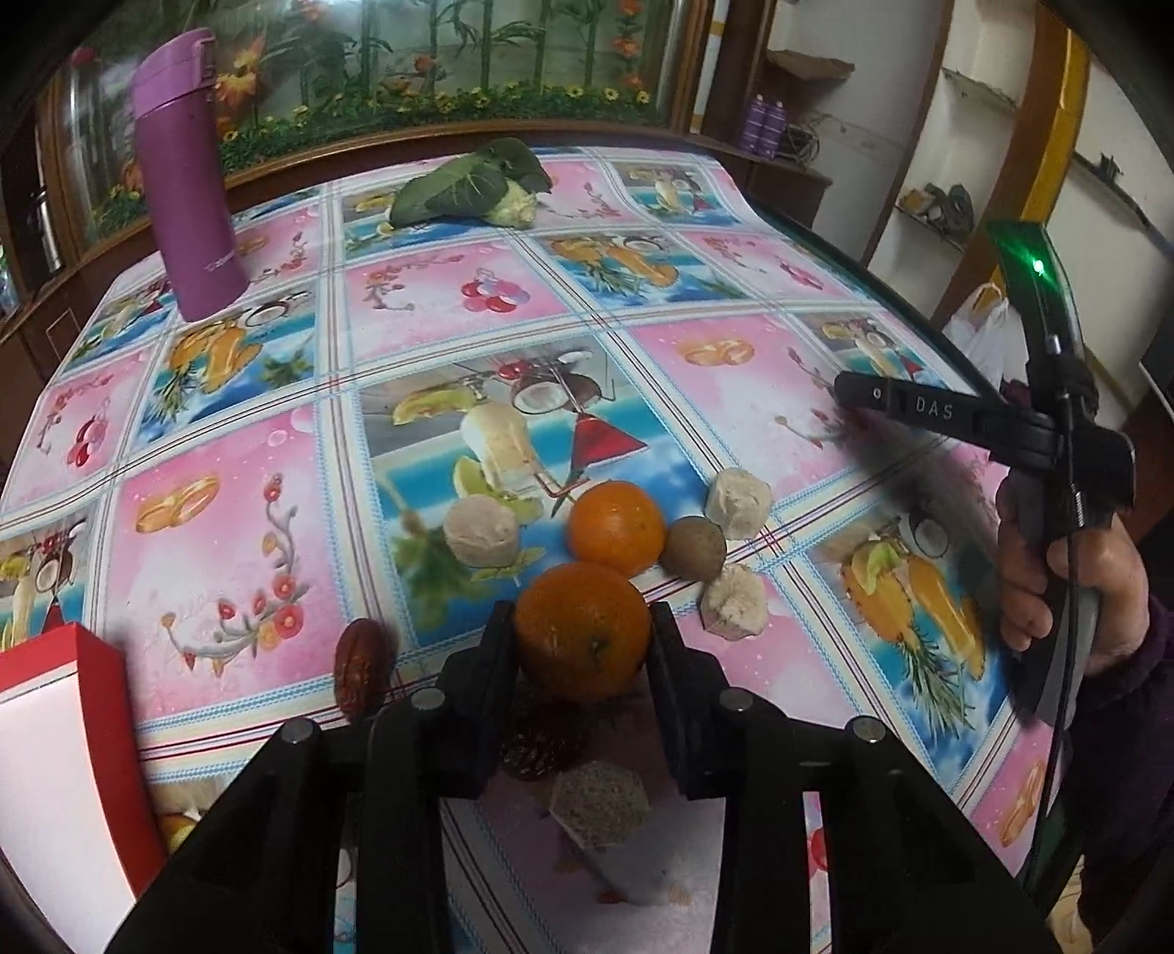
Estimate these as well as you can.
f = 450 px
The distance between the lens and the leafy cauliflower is 294 mm.
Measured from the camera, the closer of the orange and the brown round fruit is the orange.
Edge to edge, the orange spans 31 mm.
